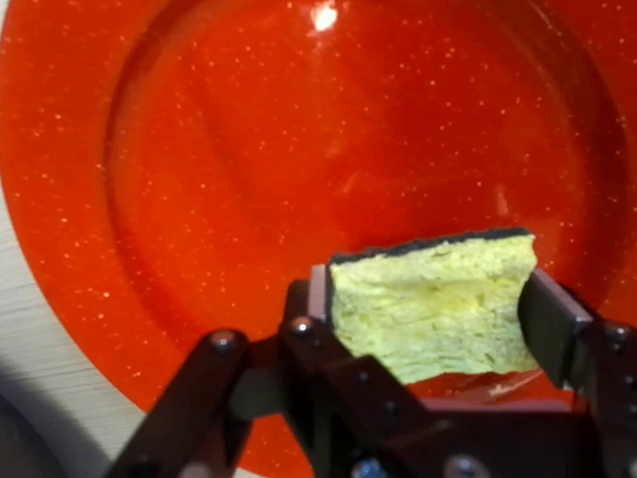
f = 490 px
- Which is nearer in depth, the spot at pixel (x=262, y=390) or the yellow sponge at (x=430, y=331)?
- The spot at pixel (x=262, y=390), it seems.
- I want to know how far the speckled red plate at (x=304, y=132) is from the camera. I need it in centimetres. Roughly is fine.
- I'd say 18 centimetres.
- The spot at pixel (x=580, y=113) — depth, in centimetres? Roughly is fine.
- 16 centimetres.
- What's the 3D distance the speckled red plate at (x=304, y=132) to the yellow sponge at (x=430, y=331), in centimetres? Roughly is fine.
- About 8 centimetres, straight-line.
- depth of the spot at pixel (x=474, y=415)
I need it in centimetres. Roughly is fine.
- The camera is 9 centimetres from the spot at pixel (x=474, y=415).
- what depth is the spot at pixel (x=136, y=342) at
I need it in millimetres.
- Depth: 220 millimetres.
